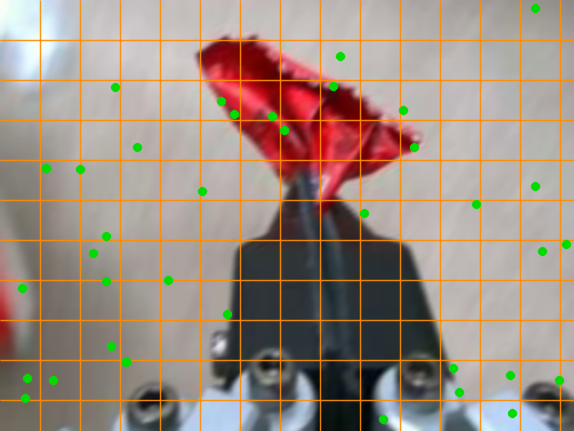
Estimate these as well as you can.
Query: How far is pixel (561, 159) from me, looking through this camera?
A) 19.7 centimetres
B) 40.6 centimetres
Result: B
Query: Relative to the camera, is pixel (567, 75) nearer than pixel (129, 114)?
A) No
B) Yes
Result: A
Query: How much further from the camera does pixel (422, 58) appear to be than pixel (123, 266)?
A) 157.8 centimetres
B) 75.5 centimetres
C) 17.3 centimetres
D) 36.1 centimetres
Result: C
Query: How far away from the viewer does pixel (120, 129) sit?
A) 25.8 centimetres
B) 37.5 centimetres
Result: B
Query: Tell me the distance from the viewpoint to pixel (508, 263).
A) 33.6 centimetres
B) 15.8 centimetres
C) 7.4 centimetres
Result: A
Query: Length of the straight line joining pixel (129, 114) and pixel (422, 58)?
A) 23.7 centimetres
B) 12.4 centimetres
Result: A
